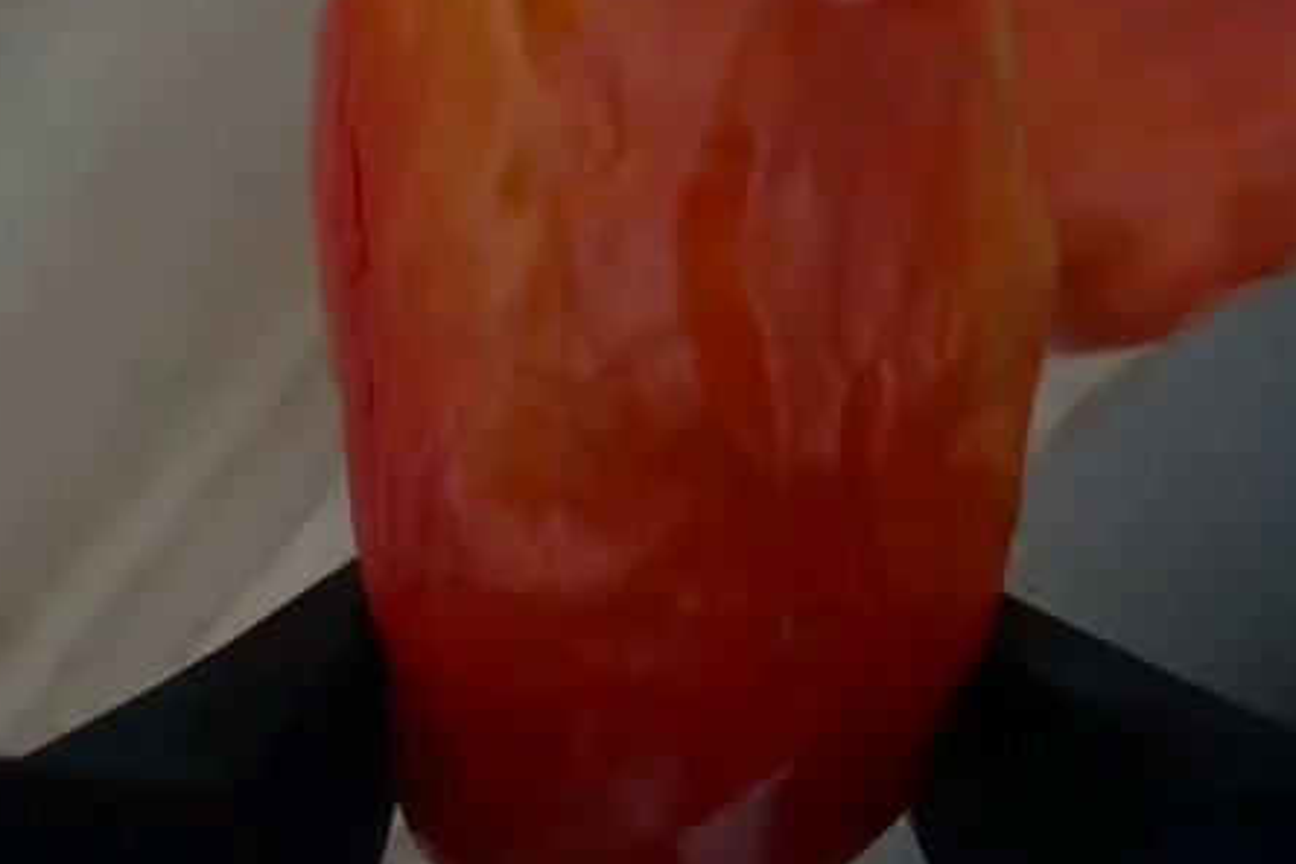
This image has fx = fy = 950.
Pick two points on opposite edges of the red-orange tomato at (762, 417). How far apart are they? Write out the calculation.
Real size ≈ 5.3 cm
Endpoints: (345, 417), (1023, 417)
Size in the image = 1023 - 345 = 678 px
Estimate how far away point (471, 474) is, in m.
0.07
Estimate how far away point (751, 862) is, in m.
0.07
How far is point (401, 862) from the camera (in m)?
0.19
